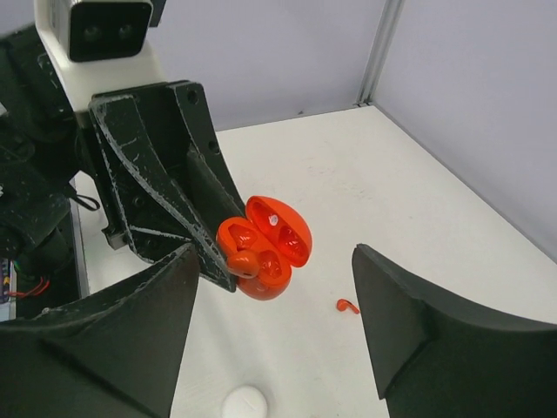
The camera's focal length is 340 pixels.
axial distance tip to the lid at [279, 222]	2.7 cm
